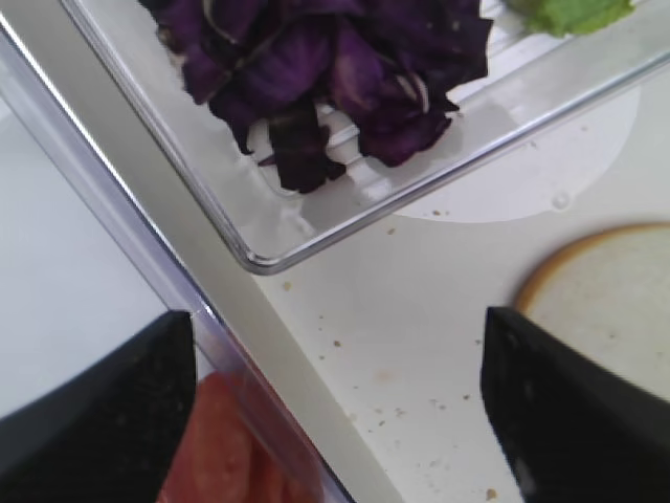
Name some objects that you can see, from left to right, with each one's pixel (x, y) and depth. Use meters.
1. red tomato: [211, 463]; 0.162 m
2. purple cabbage: [392, 66]; 0.151 m
3. clear plastic tray: [534, 81]; 0.173 m
4. round bread slice: [606, 296]; 0.189 m

